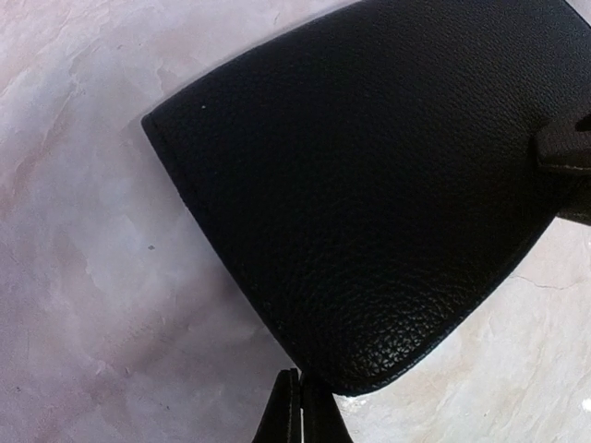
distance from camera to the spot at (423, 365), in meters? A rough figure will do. 0.11 m
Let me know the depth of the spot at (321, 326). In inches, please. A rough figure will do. 3 in
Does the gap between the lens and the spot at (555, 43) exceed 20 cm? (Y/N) N
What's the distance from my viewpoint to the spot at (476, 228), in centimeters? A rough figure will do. 8 cm
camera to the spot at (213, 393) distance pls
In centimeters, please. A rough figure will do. 10 cm
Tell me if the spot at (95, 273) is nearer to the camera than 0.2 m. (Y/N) Y
